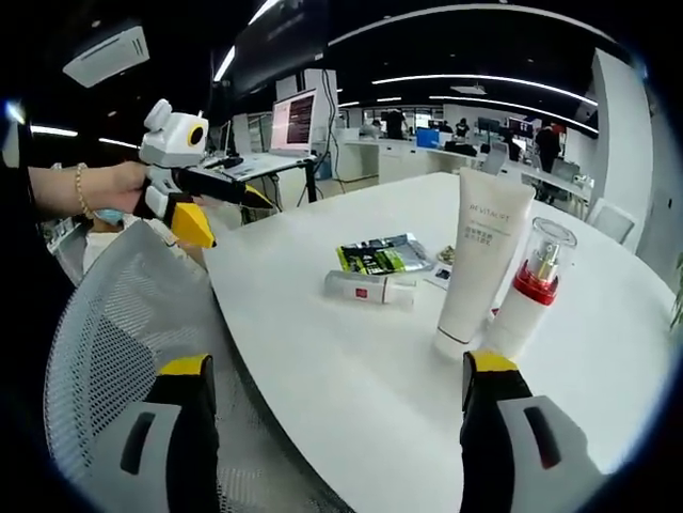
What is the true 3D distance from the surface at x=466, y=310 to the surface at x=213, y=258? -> around 471 millimetres
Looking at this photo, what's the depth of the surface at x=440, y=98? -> around 4312 millimetres
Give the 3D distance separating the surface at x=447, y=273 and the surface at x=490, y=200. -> around 226 millimetres
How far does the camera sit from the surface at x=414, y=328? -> around 255 millimetres
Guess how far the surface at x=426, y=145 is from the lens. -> around 2478 millimetres
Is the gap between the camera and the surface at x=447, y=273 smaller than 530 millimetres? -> yes
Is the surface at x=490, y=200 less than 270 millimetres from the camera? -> yes
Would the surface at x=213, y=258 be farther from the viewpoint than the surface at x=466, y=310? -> yes
